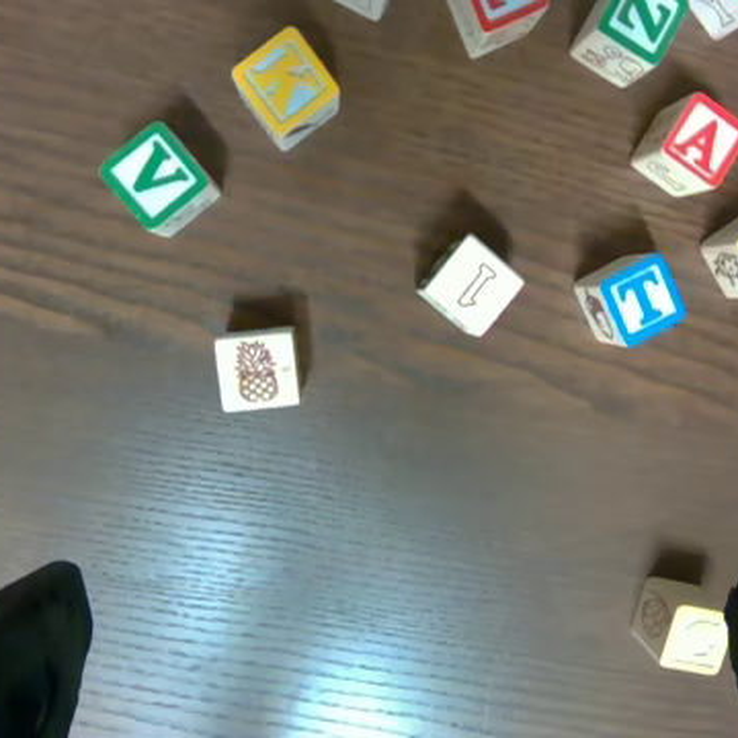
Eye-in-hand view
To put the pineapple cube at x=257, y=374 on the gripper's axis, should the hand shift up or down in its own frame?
Down
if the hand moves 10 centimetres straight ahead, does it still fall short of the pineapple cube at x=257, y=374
Yes
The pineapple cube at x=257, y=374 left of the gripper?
Yes
